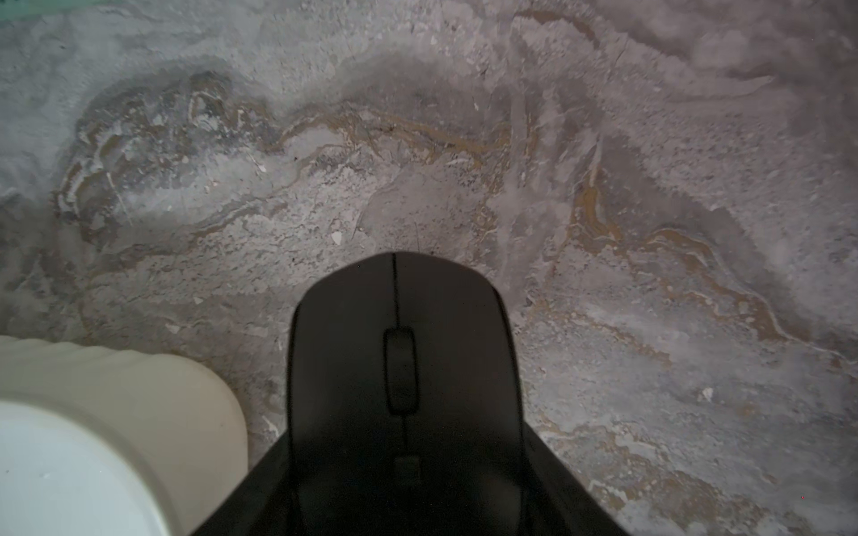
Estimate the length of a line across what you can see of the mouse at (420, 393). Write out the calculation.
Real span ≈ 5.2 cm
Endpoints: (286, 393), (520, 393)
Span in pixels = 520 - 286 = 234 px
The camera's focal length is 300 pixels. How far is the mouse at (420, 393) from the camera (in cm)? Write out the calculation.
Distance from the camera = focal length * real span / span in pixels = 300 * 5.2 / 234 = 6.7 cm
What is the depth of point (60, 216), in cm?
14.8
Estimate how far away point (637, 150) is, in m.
0.140
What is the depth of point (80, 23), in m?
0.138
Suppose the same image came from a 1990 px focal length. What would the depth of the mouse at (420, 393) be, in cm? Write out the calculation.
Distance from the camera = focal length * real span / span in pixels = 1990 * 5.2 / 234 = 44.2 cm
